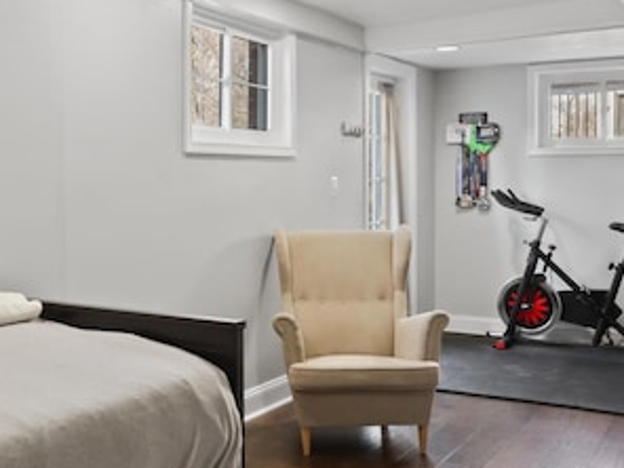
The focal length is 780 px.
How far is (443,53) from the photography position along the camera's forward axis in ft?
19.4

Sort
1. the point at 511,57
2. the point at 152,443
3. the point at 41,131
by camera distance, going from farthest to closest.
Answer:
the point at 511,57, the point at 41,131, the point at 152,443

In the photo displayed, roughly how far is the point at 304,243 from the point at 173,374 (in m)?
2.35

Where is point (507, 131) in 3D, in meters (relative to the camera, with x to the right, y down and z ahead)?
(1.60, -0.86, 6.75)

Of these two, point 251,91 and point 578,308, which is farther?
point 578,308

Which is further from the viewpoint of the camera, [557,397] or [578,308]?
[578,308]

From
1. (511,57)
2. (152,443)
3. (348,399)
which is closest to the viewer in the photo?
(152,443)

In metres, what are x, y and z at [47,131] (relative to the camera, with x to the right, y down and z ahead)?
(-1.02, -0.39, 2.90)

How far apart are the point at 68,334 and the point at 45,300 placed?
63 cm

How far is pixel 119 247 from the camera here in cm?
333

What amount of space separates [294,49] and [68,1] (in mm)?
1779

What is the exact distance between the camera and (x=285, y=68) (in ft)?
15.0

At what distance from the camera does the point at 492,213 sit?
6.85m

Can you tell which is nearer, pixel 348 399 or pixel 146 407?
pixel 146 407

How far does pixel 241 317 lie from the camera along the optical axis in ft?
13.6

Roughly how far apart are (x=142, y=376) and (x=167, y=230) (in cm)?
179

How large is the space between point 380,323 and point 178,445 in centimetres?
240

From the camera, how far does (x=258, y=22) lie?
169 inches

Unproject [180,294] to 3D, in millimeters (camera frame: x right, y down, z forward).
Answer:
(-635, 286, 3711)

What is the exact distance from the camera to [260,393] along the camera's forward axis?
4352 millimetres

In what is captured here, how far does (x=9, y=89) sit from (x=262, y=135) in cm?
197

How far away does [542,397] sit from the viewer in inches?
188

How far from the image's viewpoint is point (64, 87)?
3.02 m
